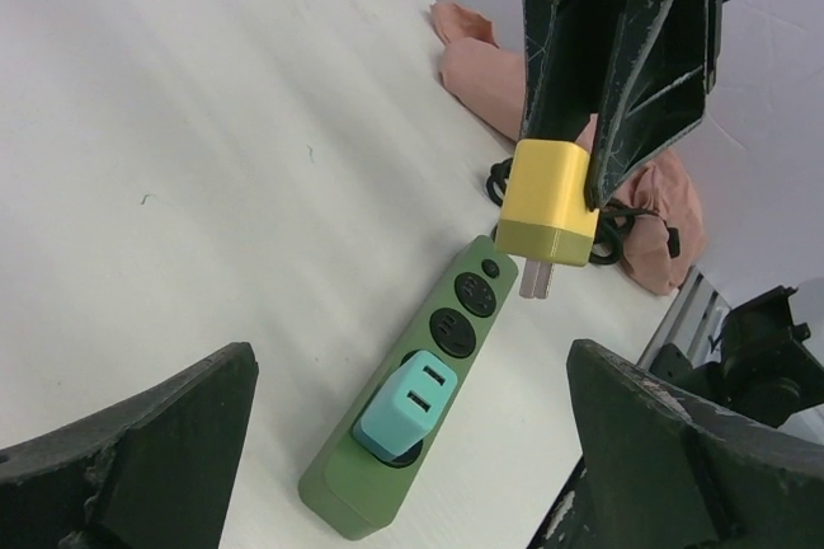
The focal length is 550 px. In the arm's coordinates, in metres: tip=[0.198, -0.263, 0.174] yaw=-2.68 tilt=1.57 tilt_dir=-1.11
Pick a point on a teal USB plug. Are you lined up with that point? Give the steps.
Teal USB plug: pixel (400, 416)
Going straight down, the gripper lands at: (226, 511)
Error right in the picture ~ 0.050 m
Error up in the picture ~ 0.032 m
Picture right, in the arm's axes = (cos(yaw), sin(yaw)) = (cos(-2.68), sin(-2.68)) = (-0.895, -0.445)
Picture up, in the arm's axes = (-sin(yaw), cos(yaw)) = (0.445, -0.895)
Move = error right * picture right + error up * picture up = 0.050 * (-0.895, -0.445) + 0.032 * (0.445, -0.895) = (-0.031, -0.051) m
Goal = tip + move = (0.198, -0.263) + (-0.031, -0.051) = (0.167, -0.314) m
Distance to move = sqrt((-0.031)**2 + (-0.051)**2) = 0.060 m
Lined up (within 0.02 m)? 0.060 >= 0.02, so no
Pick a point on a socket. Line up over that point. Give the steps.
Socket: pixel (352, 486)
Going straight down, the gripper lands at: (226, 511)
Error right in the picture ~ 0.050 m
Error up in the picture ~ 0.013 m
Picture right, in the arm's axes = (cos(yaw), sin(yaw)) = (cos(-2.68), sin(-2.68)) = (-0.895, -0.445)
Picture up, in the arm's axes = (-sin(yaw), cos(yaw)) = (0.445, -0.895)
Move = error right * picture right + error up * picture up = 0.050 * (-0.895, -0.445) + 0.013 * (0.445, -0.895) = (-0.039, -0.034) m
Goal = tip + move = (0.198, -0.263) + (-0.039, -0.034) = (0.159, -0.297) m
Distance to move = sqrt((-0.039)**2 + (-0.034)**2) = 0.052 m
Already lined up (within 0.02 m)? 0.052 >= 0.02, so no
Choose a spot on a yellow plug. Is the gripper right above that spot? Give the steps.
Yellow plug: pixel (546, 228)
Going straight down, the gripper lands at: (226, 511)
Error right in the picture ~ 0.050 m
Error up in the picture ~ 0.063 m
Picture right, in the arm's axes = (cos(yaw), sin(yaw)) = (cos(-2.68), sin(-2.68)) = (-0.895, -0.445)
Picture up, in the arm's axes = (-sin(yaw), cos(yaw)) = (0.445, -0.895)
Move = error right * picture right + error up * picture up = 0.050 * (-0.895, -0.445) + 0.063 * (0.445, -0.895) = (-0.017, -0.079) m
Goal = tip + move = (0.198, -0.263) + (-0.017, -0.079) = (0.181, -0.342) m
Distance to move = sqrt((-0.017)**2 + (-0.079)**2) = 0.081 m
Lined up (within 0.02 m)? 0.081 >= 0.02, so no
